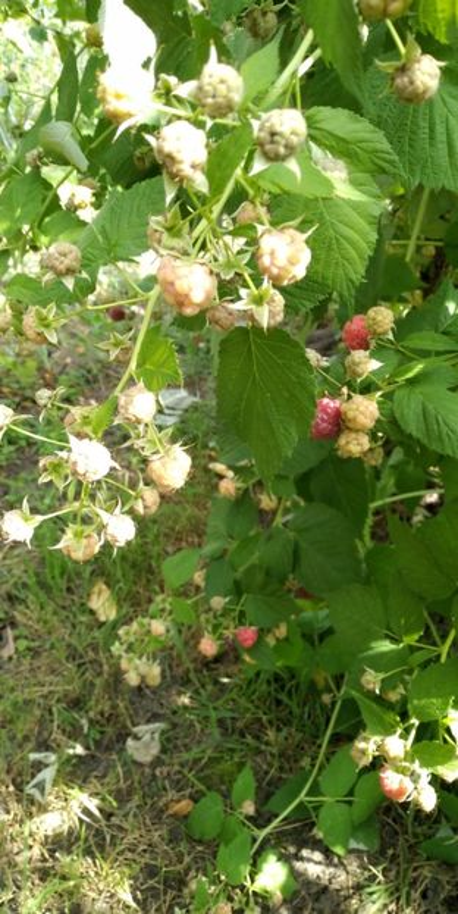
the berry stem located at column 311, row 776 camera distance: 90 centimetres
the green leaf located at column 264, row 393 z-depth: 58 centimetres
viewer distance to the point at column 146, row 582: 115 centimetres
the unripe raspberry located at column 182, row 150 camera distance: 45 centimetres
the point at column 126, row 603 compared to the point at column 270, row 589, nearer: the point at column 270, row 589
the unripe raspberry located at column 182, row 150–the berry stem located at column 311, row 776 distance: 55 centimetres
